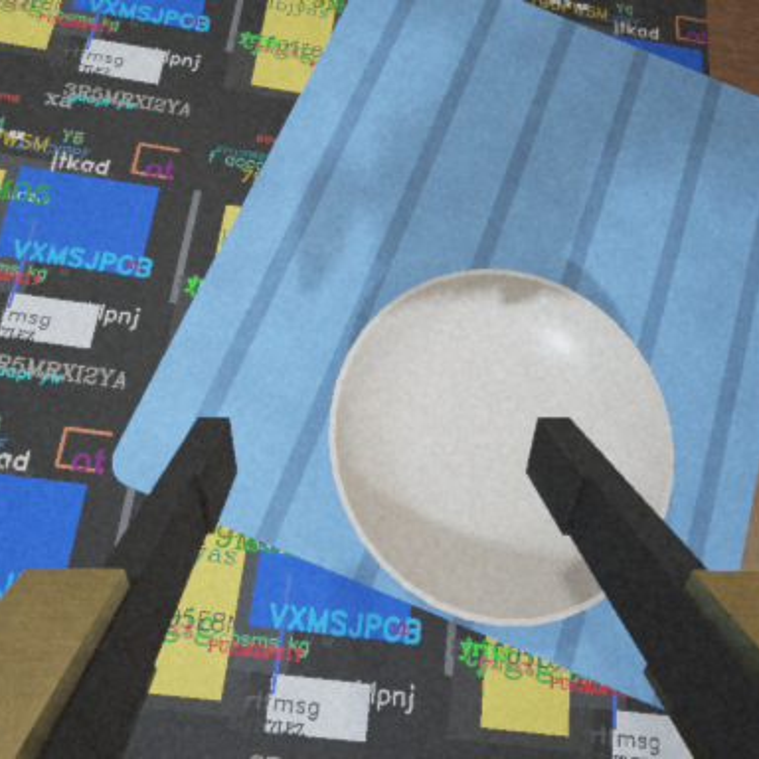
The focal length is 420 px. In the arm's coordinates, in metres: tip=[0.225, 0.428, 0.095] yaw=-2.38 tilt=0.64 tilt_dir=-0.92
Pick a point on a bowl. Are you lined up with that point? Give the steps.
Bowl: at (469, 431)
Where the gripper would land if it went straight down: (357, 451)
Error right in the picture ≈ 0.067 m
Error up in the picture ≈ 0.012 m
Picture right, in the arm's axes = (cos(yaw), sin(yaw)) = (cos(-2.38), sin(-2.38)) = (-0.724, -0.690)
Picture up, in the arm's axes = (-sin(yaw), cos(yaw)) = (0.690, -0.724)
Move = error right * picture right + error up * picture up = 0.067 * (-0.724, -0.690) + 0.012 * (0.690, -0.724) = (-0.040, -0.055) m
Target = tip + move = (0.225, 0.428) + (-0.040, -0.055) = (0.185, 0.373) m
Distance to move = sqrt((-0.040)^2 + (-0.055)^2) = 0.068 m
Lined up (within 0.02 m)? 0.068 >= 0.02, so no
